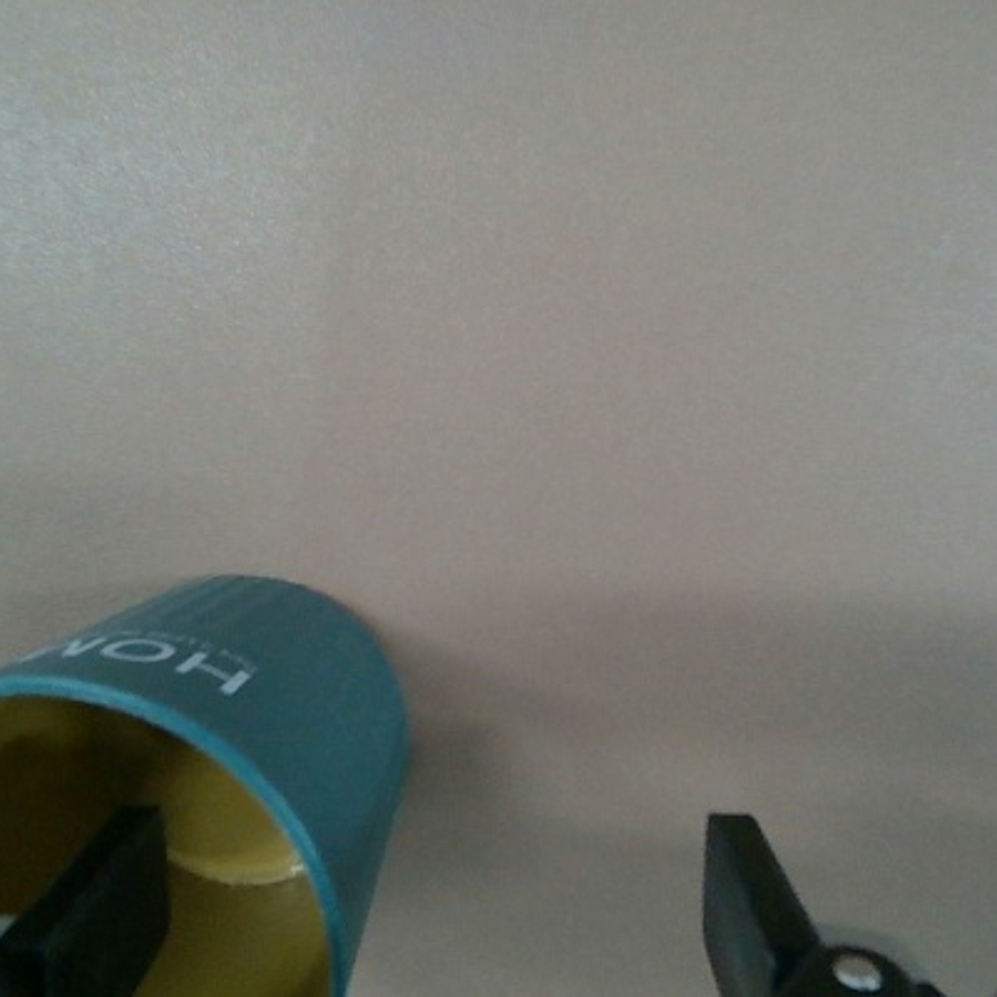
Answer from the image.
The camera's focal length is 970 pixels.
Alignment to the cup at (242, 687), two components please: lateral and vertical. Report lengths in m. Answer: left: 0.033; up: 0.028
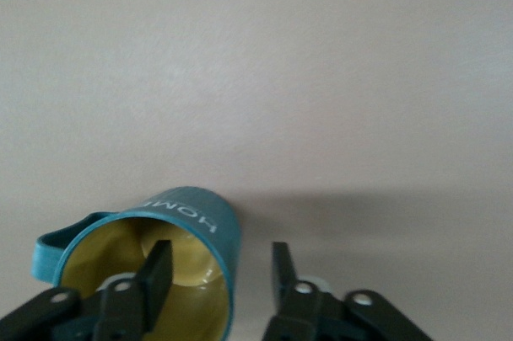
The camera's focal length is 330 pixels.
Alignment to the cup at (187, 210), two components please: lateral and vertical. Report lengths in m. Answer: left: 0.020; up: 0.021
